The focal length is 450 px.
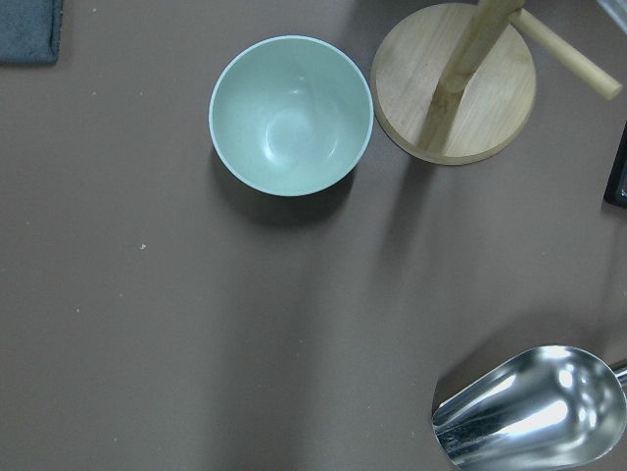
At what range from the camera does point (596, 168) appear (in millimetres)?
411

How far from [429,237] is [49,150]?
36.9cm

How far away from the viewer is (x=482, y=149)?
40.7cm

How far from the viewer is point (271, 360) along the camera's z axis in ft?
1.337

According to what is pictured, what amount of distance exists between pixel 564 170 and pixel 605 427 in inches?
8.60

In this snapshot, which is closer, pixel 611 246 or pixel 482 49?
pixel 482 49

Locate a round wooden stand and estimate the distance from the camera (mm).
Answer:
(456, 84), 391 mm

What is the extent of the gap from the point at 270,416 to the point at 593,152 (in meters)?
0.377

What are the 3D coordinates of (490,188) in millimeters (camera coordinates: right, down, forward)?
(160, -41, 414)

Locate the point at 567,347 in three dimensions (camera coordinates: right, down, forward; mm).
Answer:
(204, 91, 364)

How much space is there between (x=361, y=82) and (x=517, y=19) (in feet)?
0.414

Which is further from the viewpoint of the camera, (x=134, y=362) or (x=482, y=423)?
(x=134, y=362)

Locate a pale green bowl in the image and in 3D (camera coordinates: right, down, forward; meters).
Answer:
[291, 115], at (-0.021, -0.109, 0.417)

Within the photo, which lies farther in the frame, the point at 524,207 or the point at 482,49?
the point at 524,207

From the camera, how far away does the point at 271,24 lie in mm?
436

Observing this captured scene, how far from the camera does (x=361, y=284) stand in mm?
411

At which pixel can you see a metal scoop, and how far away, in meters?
(535, 412), 0.378 meters

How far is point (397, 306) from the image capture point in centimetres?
40.7

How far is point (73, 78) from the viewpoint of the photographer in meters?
0.440

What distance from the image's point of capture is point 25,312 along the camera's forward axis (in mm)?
421
